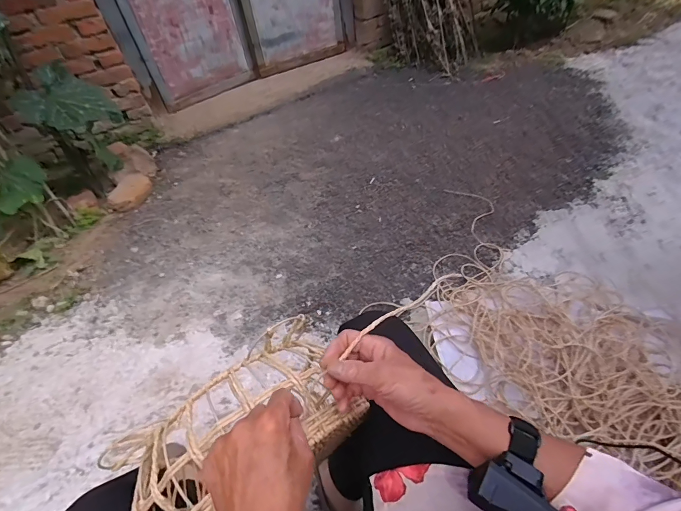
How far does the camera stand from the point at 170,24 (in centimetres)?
195.6

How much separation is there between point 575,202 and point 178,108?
7.206 ft

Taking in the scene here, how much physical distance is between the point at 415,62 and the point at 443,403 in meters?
2.59

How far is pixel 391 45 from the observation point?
2569 millimetres

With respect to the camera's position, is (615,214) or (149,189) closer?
(615,214)

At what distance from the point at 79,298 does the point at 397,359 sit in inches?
52.82

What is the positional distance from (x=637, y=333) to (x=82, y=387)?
1516 mm

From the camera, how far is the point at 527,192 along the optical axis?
144.4 cm

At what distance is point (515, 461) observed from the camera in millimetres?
310

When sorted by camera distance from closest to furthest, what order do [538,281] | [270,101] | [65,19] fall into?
[538,281] < [65,19] < [270,101]

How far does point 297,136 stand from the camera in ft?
6.17

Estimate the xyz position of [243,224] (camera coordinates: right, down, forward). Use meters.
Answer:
(-0.396, -0.125, 1.465)

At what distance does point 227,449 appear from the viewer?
0.29 m

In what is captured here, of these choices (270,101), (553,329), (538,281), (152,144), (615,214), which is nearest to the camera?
(553,329)

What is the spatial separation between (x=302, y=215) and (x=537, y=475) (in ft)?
4.15

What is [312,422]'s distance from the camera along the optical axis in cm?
38.3

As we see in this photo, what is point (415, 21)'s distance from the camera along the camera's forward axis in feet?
7.96

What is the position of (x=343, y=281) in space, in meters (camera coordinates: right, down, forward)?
(0.010, 0.086, 1.188)

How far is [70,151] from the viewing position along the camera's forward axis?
162.4 centimetres

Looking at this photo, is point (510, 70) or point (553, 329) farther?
point (510, 70)

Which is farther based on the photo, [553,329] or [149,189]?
[149,189]

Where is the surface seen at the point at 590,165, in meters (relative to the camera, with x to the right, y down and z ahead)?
(1.151, -0.414, 1.655)

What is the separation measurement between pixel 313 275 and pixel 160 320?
1.678ft
